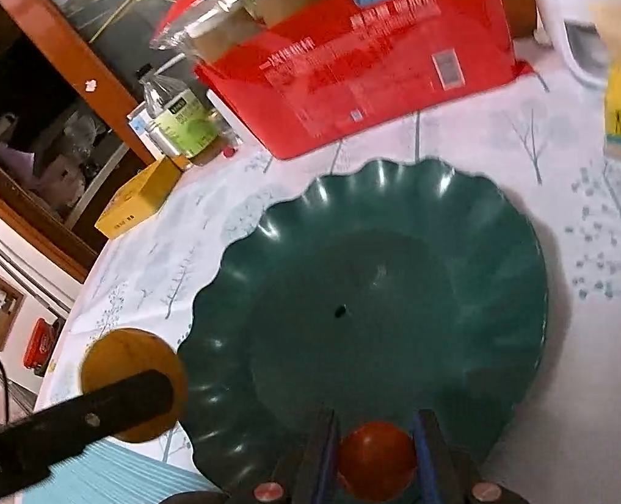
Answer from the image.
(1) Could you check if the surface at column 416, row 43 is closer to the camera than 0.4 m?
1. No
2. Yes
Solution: 2. Yes
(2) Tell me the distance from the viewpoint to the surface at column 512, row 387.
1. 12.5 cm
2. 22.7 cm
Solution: 1. 12.5 cm
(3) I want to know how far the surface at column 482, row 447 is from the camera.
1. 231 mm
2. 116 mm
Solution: 2. 116 mm
